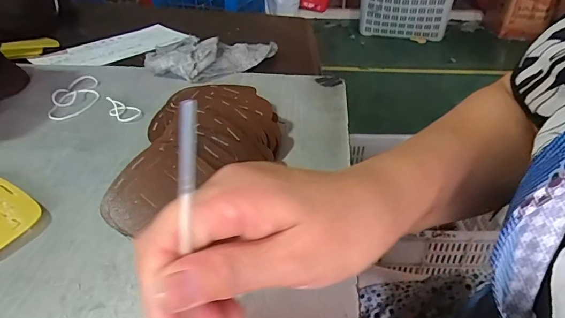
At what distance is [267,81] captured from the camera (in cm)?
48.0

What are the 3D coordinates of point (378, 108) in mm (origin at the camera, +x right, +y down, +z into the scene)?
(490, -257, 2084)

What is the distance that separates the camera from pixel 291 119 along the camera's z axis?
0.408 m

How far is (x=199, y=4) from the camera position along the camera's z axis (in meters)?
2.481

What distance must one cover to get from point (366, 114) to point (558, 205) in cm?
189.6

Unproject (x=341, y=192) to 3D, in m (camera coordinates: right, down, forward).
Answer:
(0.026, 0.015, 0.182)

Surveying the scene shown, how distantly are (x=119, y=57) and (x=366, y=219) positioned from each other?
47.7 centimetres

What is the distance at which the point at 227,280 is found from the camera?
0.163 m

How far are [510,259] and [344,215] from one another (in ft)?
0.292

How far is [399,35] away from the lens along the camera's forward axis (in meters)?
2.723

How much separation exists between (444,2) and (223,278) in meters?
2.776

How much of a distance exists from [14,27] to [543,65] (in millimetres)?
679

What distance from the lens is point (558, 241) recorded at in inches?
7.28

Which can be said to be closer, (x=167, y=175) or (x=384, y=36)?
(x=167, y=175)

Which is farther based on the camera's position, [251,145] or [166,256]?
[251,145]

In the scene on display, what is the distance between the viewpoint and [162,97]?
0.455 metres

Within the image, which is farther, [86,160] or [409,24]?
[409,24]

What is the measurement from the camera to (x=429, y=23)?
2.611m

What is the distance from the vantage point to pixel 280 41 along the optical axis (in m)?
0.701

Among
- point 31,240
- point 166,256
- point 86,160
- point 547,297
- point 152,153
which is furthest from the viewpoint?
point 86,160

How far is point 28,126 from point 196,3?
7.498ft

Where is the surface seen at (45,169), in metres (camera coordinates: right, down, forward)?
(-0.198, 0.009, 0.339)

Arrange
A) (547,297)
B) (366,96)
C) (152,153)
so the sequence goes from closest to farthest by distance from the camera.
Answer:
(547,297) < (152,153) < (366,96)
